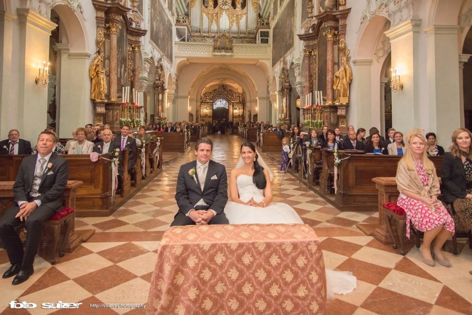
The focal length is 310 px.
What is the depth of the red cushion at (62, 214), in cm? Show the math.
Opposite edges: (49, 220), (71, 208)
Actual size ≈ 28.5 cm
Apparent size = sqrt((71 - 49)^2 + (220 - 208)^2) = 25 px
Depth = focal length * actual size / apparent size = 310 * 28.5 / 25 = 353.4 cm
